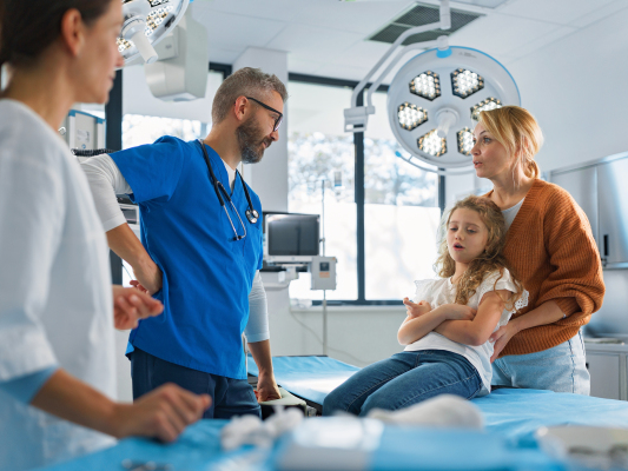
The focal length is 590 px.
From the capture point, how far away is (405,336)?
6.42 feet

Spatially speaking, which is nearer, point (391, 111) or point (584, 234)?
point (584, 234)

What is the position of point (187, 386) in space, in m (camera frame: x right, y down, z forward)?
(-0.35, 0.42, 1.63)

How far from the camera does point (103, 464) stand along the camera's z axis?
719mm

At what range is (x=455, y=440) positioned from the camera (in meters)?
0.61

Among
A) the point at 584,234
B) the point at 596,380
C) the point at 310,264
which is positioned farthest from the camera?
the point at 310,264

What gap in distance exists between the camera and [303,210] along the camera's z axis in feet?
17.0

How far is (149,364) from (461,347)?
3.12 feet

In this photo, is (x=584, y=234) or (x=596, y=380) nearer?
(x=584, y=234)

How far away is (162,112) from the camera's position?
4.76 metres

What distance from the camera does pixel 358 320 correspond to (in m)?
5.09

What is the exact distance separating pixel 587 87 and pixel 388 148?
1.82 meters

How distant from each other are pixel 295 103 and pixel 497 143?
3.40m

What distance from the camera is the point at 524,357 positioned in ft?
6.68

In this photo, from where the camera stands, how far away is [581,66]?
14.4ft

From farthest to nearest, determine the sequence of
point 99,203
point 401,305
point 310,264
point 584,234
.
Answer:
point 401,305 > point 310,264 > point 584,234 > point 99,203

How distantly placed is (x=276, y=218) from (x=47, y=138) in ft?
11.6

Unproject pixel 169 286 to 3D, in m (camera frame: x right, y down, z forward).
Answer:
(-0.41, 0.14, 1.65)

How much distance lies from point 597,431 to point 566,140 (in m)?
4.02

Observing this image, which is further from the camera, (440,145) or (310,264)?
(310,264)

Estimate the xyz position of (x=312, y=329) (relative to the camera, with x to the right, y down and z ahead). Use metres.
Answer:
(-0.01, 0.77, 4.86)

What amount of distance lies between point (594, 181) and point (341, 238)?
216 cm

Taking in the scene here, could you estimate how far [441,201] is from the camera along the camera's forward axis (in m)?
5.81
